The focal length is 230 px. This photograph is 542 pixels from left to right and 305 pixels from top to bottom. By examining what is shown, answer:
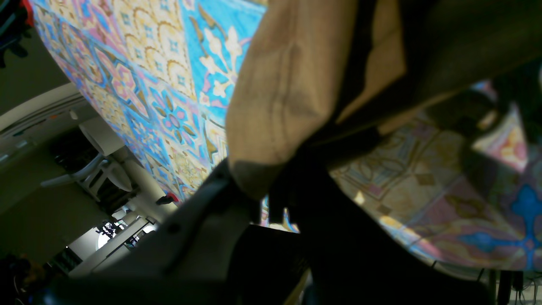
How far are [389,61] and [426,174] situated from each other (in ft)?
0.21

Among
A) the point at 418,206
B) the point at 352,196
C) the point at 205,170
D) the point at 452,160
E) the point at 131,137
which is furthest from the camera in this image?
the point at 131,137

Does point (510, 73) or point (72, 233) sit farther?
point (72, 233)

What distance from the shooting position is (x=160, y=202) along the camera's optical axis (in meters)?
0.46

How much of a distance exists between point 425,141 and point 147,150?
0.38 m

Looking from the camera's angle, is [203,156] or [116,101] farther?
[116,101]

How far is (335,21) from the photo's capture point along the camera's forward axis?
0.06 m

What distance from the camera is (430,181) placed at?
0.11 m

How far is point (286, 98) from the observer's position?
0.07 m

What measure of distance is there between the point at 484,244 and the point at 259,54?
14.1 centimetres

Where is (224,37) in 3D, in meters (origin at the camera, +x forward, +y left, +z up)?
(0.138, 0.031, 0.071)

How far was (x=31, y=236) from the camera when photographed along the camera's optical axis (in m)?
2.39

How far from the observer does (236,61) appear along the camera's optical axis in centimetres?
14.3

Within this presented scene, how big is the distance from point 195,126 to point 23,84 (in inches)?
66.71

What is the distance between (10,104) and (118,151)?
1200mm

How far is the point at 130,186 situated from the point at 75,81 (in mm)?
2640

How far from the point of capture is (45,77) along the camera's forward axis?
1327 millimetres

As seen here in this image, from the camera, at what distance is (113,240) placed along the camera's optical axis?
3.37 metres

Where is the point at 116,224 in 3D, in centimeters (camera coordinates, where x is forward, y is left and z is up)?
(350.7, 245.5, -107.9)

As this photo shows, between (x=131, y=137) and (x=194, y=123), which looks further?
(x=131, y=137)

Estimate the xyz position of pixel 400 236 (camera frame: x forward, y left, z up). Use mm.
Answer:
(145, -79, -52)

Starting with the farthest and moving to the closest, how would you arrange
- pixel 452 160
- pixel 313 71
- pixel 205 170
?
pixel 205 170 → pixel 452 160 → pixel 313 71

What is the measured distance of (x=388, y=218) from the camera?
0.14m
